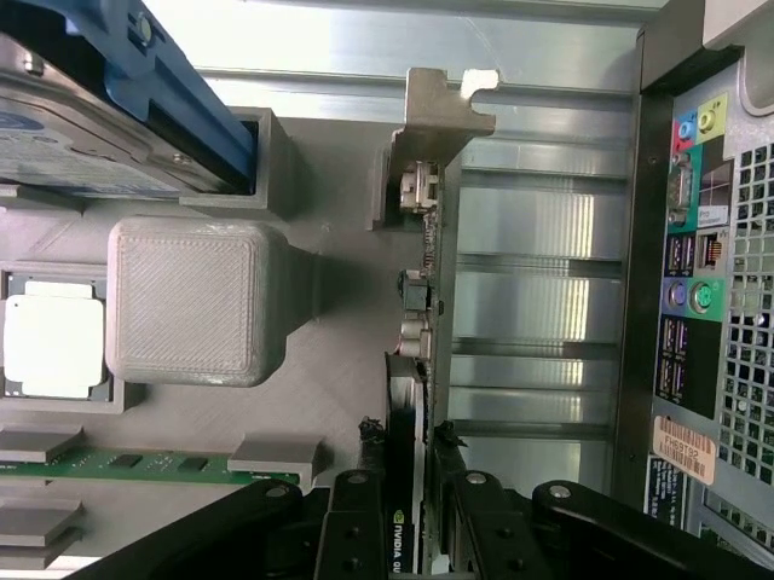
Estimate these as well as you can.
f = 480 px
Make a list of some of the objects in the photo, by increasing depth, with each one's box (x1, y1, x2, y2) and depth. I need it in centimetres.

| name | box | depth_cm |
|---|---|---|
| gray plastic block | [105, 218, 300, 387] | 7.8 |
| gray plastic block | [179, 108, 301, 219] | 18.6 |
| gray plastic block | [0, 184, 83, 215] | 19.5 |
| gray plastic block | [0, 528, 82, 570] | 19.8 |
| gray plastic block | [0, 424, 82, 463] | 20.3 |
| green RAM stick | [0, 447, 300, 486] | 20.3 |
| gray plastic block | [0, 498, 82, 547] | 20.6 |
| gray plastic block | [227, 435, 325, 492] | 20.7 |

